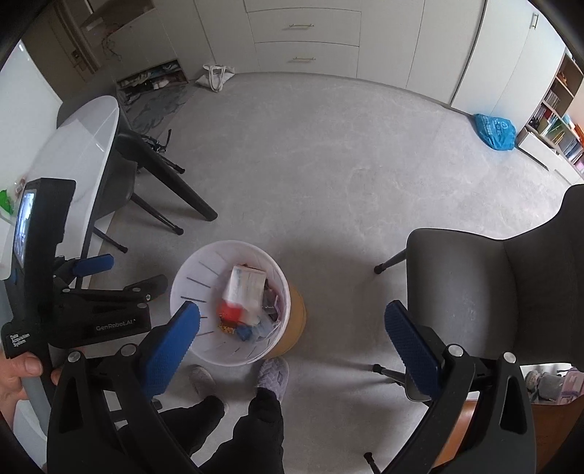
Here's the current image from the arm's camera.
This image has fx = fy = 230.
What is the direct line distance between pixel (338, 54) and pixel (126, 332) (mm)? 1831 mm
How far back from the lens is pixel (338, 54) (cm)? 119.9 cm
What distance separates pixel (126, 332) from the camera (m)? 0.109 m
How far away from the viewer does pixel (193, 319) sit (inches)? 4.2 in
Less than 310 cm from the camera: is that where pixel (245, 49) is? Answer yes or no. Yes
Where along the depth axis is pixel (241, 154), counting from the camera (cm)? 120.3 cm
